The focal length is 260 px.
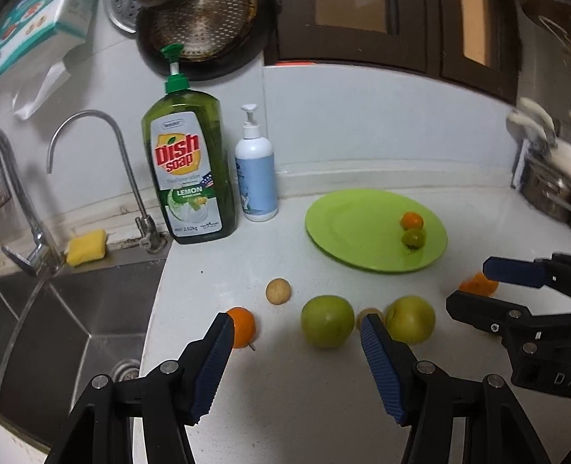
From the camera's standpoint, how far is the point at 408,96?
0.414 m

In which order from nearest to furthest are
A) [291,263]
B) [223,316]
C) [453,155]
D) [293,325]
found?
[223,316], [293,325], [291,263], [453,155]

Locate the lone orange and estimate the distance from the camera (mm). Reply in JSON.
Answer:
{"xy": [242, 327], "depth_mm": 216}

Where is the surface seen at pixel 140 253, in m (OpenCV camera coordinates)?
(-0.258, 0.034, 0.399)

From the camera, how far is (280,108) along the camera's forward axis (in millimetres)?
408

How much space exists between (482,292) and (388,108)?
37.4cm

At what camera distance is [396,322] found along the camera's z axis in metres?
0.204

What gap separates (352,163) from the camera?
19.13 inches

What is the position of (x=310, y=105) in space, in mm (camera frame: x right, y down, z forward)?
(41, -226, 412)

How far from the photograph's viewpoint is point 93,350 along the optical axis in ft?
1.413

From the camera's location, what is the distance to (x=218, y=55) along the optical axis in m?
0.310

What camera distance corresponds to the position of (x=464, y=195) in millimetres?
490

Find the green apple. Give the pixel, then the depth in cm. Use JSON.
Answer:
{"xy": [327, 322], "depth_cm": 20.5}

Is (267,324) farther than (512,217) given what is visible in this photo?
No

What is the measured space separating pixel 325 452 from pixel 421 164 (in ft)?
1.826

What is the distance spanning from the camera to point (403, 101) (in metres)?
0.420

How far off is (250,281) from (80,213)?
0.443 m

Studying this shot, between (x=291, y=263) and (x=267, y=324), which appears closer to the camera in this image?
(x=267, y=324)

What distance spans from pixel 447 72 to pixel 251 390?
0.727m
